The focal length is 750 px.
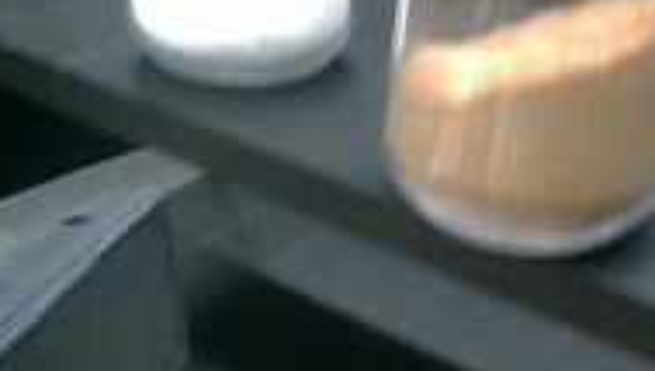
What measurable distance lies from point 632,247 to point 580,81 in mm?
44

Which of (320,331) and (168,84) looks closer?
(168,84)

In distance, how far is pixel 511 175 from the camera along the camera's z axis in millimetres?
141

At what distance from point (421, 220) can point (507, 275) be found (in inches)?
0.89

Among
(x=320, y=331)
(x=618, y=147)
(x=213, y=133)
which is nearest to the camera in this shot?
(x=618, y=147)

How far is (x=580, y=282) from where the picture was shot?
5.76 inches

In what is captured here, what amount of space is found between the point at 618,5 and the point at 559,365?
26.9 cm

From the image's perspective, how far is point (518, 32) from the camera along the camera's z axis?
13.2 cm

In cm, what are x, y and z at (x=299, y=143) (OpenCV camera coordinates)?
(-0.6, -1.1, 19.3)

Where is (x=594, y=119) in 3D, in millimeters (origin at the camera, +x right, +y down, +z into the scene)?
(50, -12, 135)

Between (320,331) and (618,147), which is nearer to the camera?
(618,147)

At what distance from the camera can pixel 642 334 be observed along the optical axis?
5.57 inches

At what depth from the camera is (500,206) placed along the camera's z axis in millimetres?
145

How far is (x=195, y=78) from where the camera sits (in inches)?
8.79

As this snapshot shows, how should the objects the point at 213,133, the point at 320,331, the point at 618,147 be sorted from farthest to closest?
1. the point at 320,331
2. the point at 213,133
3. the point at 618,147

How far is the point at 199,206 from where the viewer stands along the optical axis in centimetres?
48.3

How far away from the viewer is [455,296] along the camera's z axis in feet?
1.333

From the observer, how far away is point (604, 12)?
12.8 cm

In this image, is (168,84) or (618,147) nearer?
(618,147)

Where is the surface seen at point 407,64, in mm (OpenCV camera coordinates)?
(17, -25, 155)

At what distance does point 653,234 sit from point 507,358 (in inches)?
8.66

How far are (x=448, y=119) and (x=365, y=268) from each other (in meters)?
0.290

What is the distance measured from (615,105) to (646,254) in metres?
0.037
